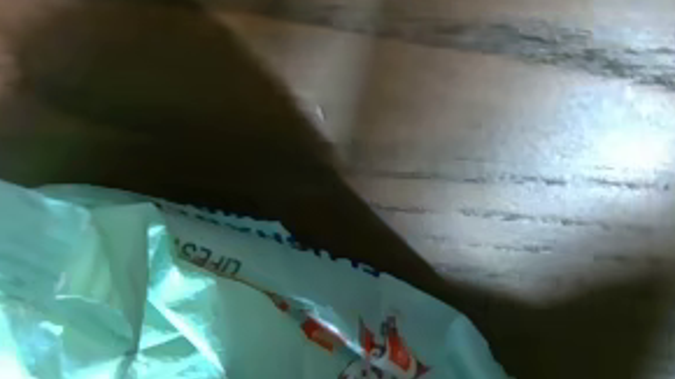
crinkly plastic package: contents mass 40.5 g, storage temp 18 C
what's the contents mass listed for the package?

The listed contents mass is 40.5 g.

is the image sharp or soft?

It's soft and blurry, with little fine detail.

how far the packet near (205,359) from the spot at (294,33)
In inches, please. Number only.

1.6

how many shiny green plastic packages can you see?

There is one.

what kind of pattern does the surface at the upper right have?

dark wood-grain streaks

